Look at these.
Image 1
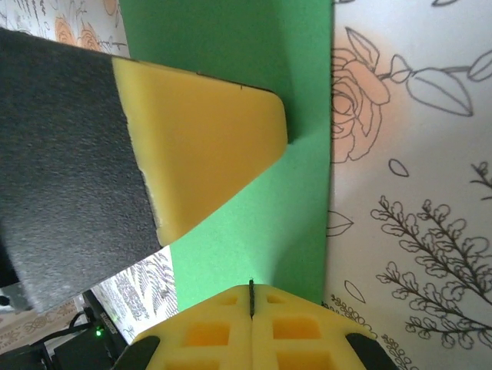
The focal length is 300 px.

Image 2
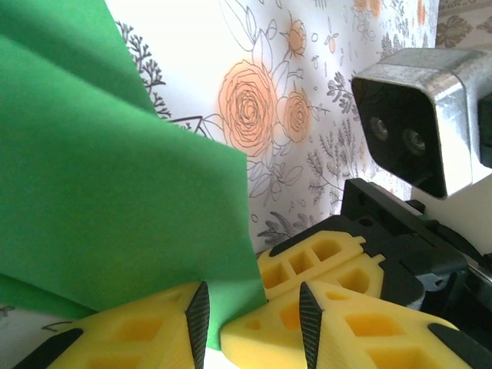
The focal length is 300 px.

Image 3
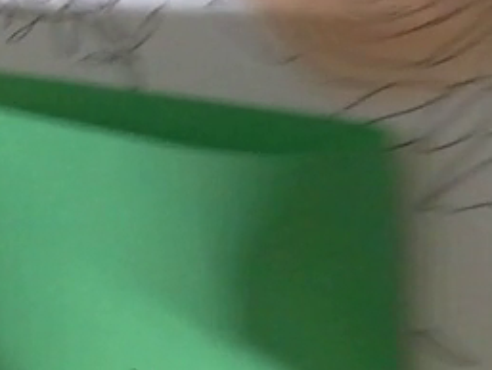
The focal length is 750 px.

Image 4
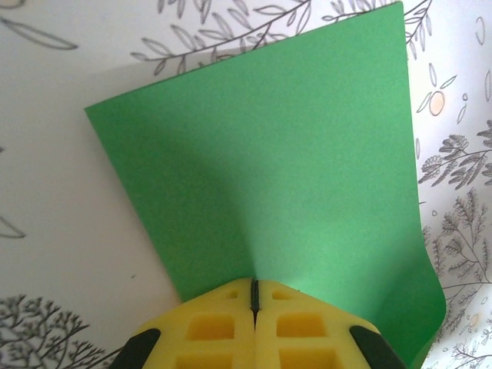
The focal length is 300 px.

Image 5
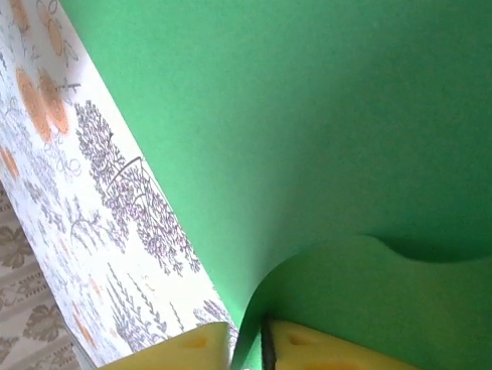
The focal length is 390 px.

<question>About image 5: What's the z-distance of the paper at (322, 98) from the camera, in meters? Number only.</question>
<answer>0.06</answer>
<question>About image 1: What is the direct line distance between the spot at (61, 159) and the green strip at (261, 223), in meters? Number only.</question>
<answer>0.06</answer>
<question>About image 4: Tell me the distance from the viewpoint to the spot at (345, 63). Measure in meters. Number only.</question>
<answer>0.09</answer>
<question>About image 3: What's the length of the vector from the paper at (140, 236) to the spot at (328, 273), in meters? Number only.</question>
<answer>0.03</answer>
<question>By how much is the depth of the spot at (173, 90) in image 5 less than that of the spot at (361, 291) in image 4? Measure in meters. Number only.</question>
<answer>0.03</answer>
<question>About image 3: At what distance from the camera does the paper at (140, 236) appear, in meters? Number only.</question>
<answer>0.12</answer>
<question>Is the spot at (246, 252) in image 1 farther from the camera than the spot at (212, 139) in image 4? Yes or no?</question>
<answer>Yes.</answer>
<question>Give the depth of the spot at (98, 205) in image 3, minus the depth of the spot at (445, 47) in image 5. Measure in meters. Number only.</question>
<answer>0.08</answer>
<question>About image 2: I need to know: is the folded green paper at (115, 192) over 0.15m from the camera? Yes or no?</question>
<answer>No.</answer>
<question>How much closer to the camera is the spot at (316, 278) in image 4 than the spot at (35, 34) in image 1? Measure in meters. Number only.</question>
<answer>0.12</answer>
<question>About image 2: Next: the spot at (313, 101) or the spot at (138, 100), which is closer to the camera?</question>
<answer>spot at (138, 100)</answer>
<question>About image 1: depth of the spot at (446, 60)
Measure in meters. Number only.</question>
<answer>0.05</answer>
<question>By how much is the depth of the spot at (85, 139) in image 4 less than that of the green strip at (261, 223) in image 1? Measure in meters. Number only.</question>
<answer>0.04</answer>
